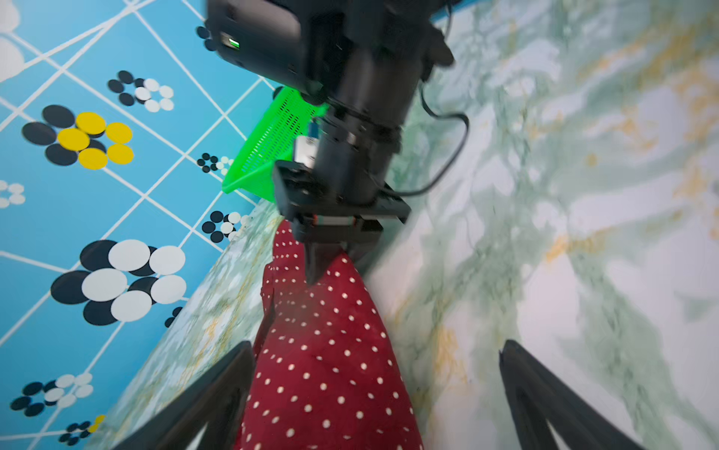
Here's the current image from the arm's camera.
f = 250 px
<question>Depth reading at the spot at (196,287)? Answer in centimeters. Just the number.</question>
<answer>55.0</answer>
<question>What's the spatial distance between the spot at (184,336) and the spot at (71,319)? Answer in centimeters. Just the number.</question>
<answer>19.5</answer>
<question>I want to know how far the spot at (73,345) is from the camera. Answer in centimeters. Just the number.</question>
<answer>44.5</answer>
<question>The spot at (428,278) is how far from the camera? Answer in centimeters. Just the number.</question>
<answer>21.3</answer>
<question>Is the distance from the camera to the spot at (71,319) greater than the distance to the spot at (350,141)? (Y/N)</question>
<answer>Y</answer>
